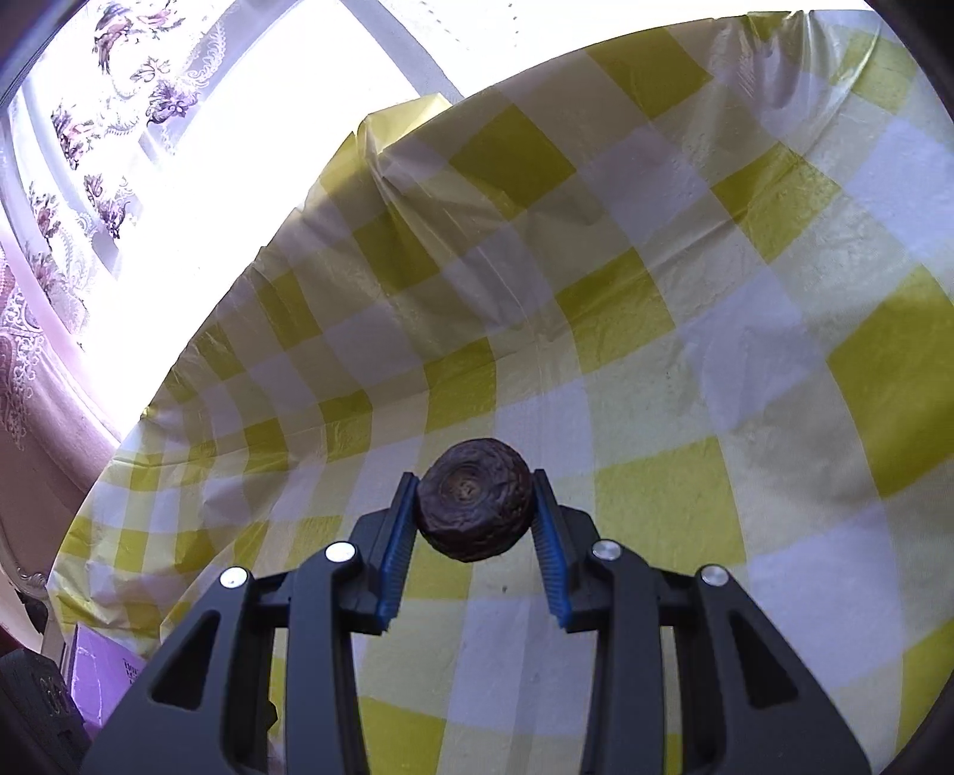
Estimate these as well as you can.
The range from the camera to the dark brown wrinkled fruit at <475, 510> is 10.0 cm.
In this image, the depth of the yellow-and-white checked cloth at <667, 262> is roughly 16.4 cm.
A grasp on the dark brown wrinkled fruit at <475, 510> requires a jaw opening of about 3.3 cm.
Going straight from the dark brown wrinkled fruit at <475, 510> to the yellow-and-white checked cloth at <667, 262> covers 15.5 cm.
